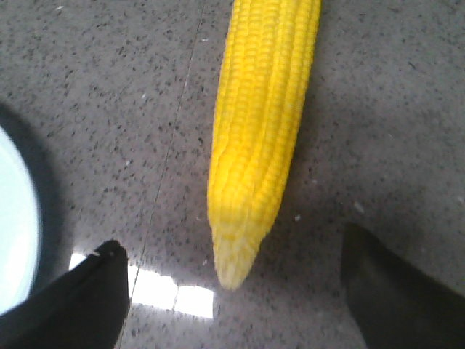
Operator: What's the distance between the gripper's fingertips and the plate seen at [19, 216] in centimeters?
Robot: 16
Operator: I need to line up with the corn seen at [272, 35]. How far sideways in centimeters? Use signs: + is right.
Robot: 2
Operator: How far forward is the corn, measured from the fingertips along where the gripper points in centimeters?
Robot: 11
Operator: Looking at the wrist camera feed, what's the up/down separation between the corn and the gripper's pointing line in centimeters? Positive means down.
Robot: -7
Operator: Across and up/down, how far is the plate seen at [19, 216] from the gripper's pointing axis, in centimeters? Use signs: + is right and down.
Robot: -13, 3
